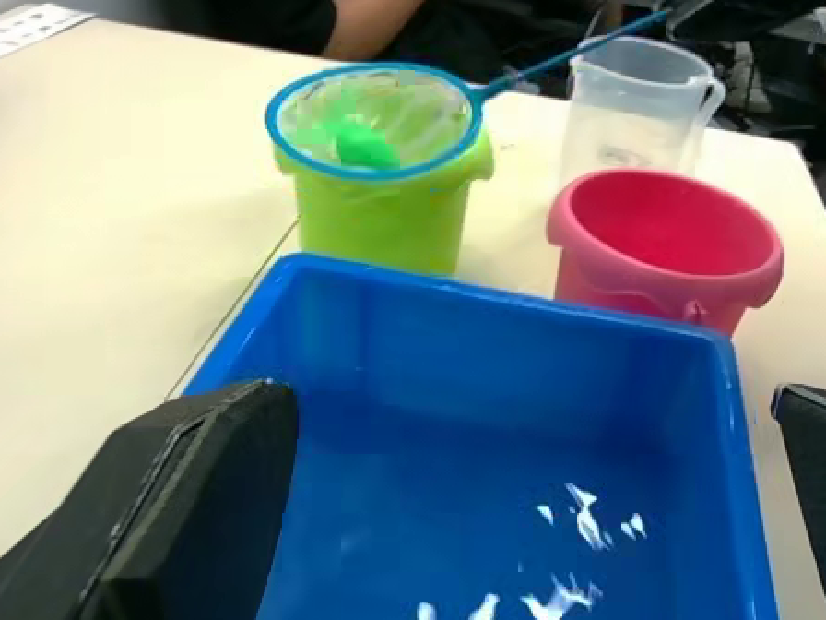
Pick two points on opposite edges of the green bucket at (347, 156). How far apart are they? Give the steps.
Actual span ≈ 10.3 cm
Edges: (273, 143), (474, 180)
Apparent span = √((474 - 273)² + (180 - 143)²) = 204 px
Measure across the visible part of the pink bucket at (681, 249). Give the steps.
Actual span ≈ 11.3 cm
Edges: (548, 222), (782, 271)
Apparent span = √((782 - 548)² + (271 - 222)²) = 239 px
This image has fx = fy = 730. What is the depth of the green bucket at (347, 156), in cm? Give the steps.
Distance from the camera = focal length · actual span / apparent span = 730 · 10.3 / 204 = 36.9 cm
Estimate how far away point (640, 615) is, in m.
0.26
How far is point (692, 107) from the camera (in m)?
0.50
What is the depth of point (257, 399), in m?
0.08
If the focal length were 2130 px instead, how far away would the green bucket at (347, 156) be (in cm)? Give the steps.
Distance from the camera = focal length · actual span / apparent span = 2130 · 10.3 / 204 = 107.5 cm
